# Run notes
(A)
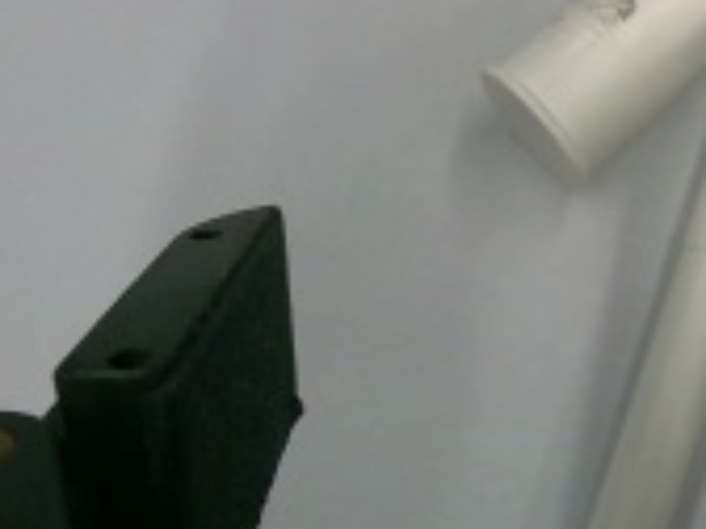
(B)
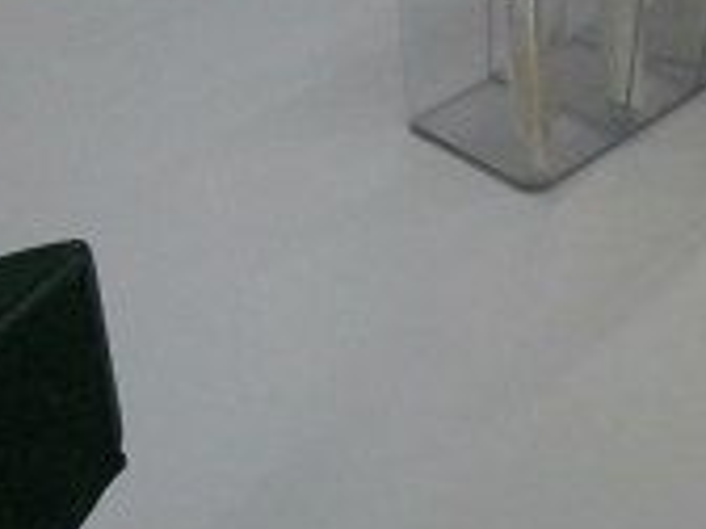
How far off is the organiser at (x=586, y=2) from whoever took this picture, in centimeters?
24.1
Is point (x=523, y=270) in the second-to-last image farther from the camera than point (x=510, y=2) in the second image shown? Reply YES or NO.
NO
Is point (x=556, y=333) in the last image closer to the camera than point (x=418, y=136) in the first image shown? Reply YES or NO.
NO
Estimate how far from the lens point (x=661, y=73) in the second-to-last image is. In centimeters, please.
15.0
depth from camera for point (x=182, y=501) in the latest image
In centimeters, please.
19.9
